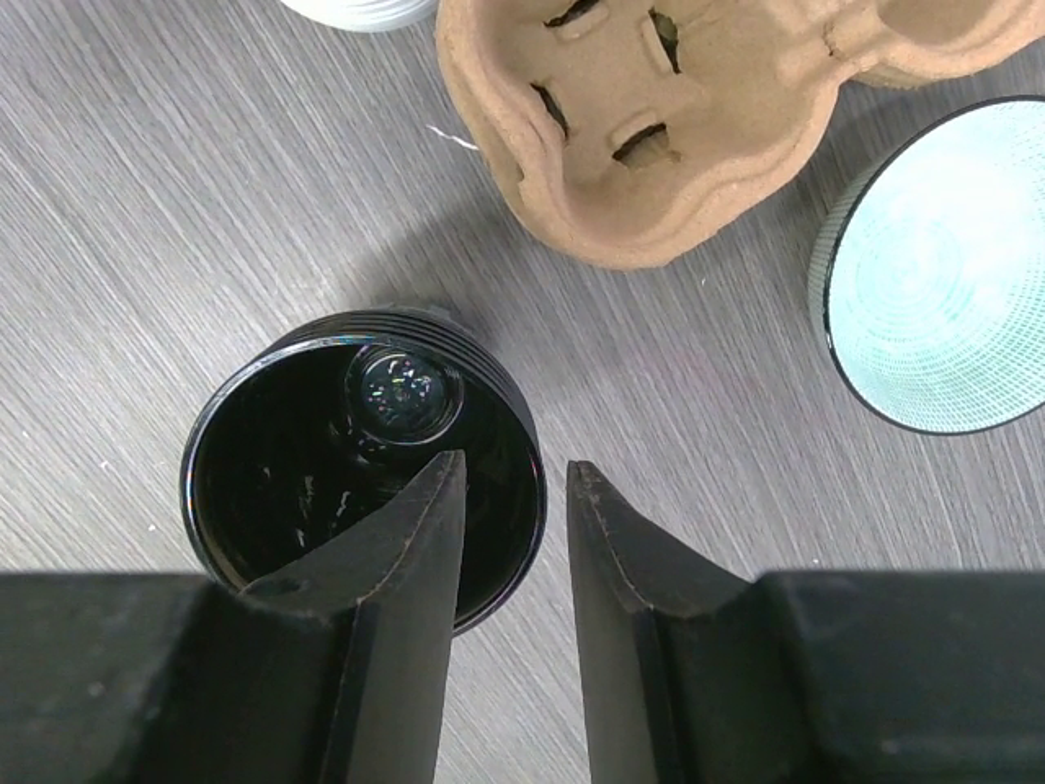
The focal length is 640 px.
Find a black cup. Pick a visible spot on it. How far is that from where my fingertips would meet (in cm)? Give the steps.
Where the fingertips would meet: pixel (512, 468), depth ≈ 14.9 cm
Black cup: pixel (311, 440), depth ≈ 20.9 cm
Forward = object depth - fingertip depth = 20.9 - 14.9 = 6.0 cm
Right of the fingertips ≈ -6.7 cm
Down from the fingertips ≈ -0.2 cm
Total distance = √(forward² + right² + down²) = √(6.0² + (-6.7)² + (-0.2)²) = 9.0 cm
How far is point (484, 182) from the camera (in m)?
0.25
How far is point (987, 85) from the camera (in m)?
0.25
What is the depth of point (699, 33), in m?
0.20
